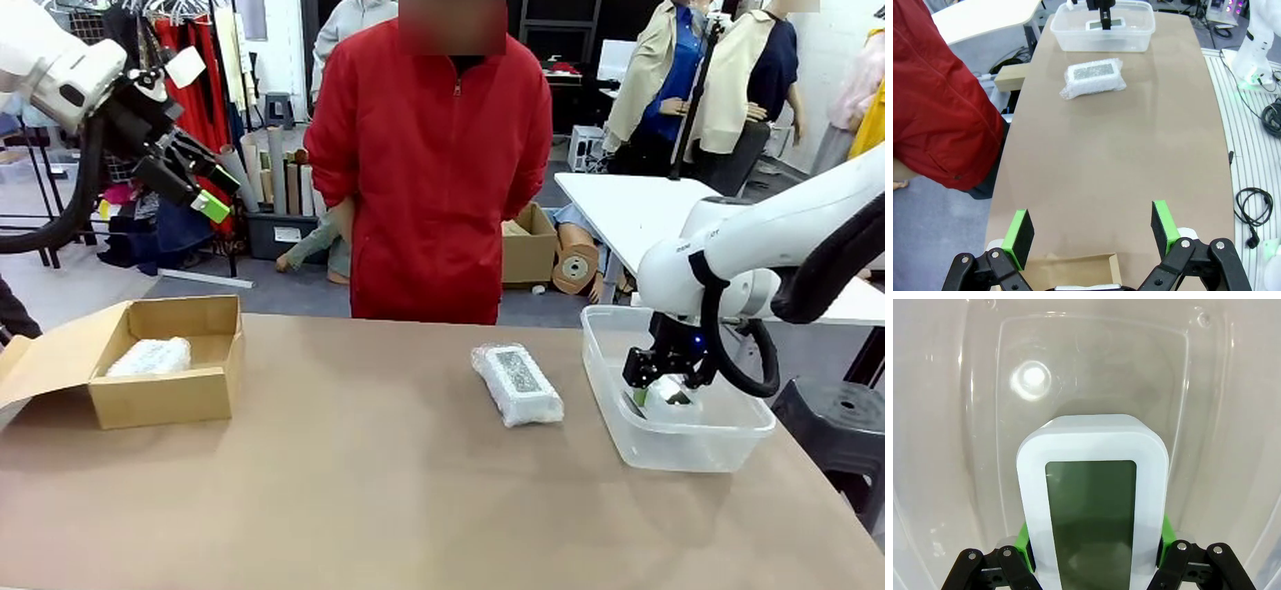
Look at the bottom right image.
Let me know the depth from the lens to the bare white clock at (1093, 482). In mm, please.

105 millimeters.

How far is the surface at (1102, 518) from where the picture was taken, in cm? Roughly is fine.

11 centimeters.

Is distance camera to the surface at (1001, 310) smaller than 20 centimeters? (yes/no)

Yes.

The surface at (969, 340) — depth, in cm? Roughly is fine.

13 centimeters.

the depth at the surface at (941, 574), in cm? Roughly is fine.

22 centimeters.

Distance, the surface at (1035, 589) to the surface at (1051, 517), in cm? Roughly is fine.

4 centimeters.

